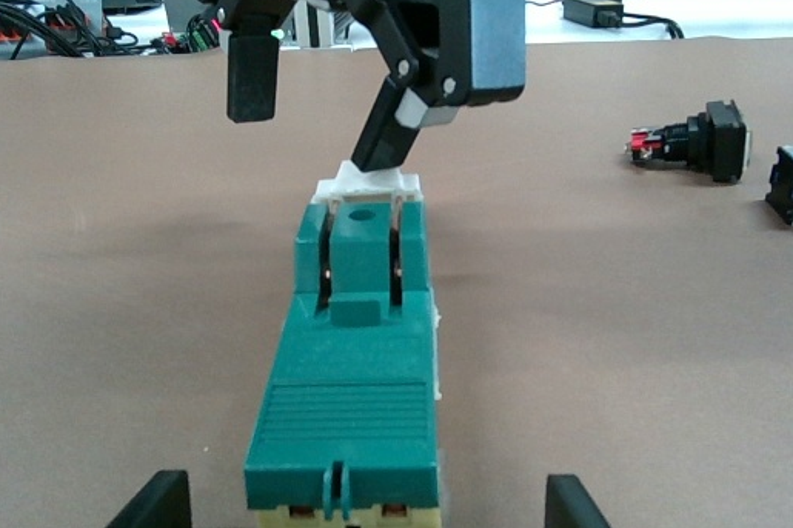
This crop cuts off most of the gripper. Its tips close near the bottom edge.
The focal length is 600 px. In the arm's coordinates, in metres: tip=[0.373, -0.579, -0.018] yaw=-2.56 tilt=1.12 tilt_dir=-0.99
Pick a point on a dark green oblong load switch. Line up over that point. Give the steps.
Dark green oblong load switch: at (347, 397)
Where the gripper would land: (369, 507)
Error right in the image ≈ -0.003 m
Error up in the image ≈ 0.001 m
Image right, in the arm's axes = (cos(yaw), sin(yaw)) = (cos(-2.56), sin(-2.56)) = (-0.836, -0.549)
Image up, in the arm's axes = (-sin(yaw), cos(yaw)) = (0.549, -0.836)
Move = error right × image right + error up × image up = -0.003 × (-0.836, -0.549) + 0.001 × (0.549, -0.836) = (0.003, 0.001) m
Goal = tip + move = (0.373, -0.579) + (0.003, 0.001) = (0.376, -0.578) m
Length of the move = √(0.003² + 0.001²) = 0.003 m
Already lined up (within 0.02 m)? 0.003 < 0.02, so yes
